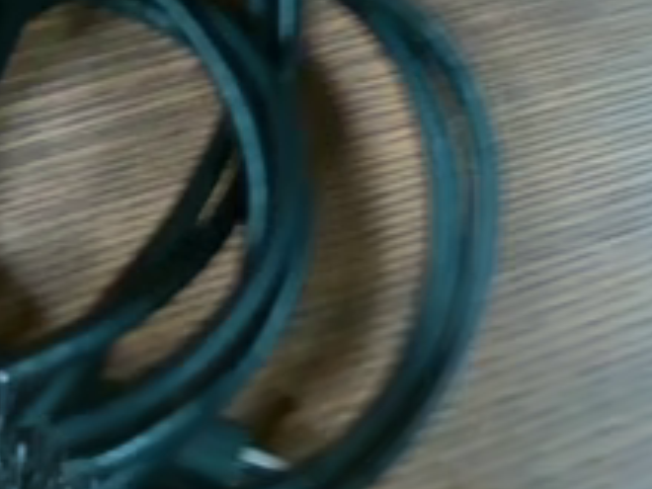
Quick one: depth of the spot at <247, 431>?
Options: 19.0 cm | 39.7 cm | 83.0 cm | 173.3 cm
19.0 cm
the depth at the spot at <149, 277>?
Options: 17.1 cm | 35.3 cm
17.1 cm
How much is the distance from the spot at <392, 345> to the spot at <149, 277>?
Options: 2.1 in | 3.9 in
2.1 in
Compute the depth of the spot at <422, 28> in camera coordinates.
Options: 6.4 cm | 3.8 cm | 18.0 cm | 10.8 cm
18.0 cm
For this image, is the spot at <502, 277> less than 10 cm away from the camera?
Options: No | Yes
No
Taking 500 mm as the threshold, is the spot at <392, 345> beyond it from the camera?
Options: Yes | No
No
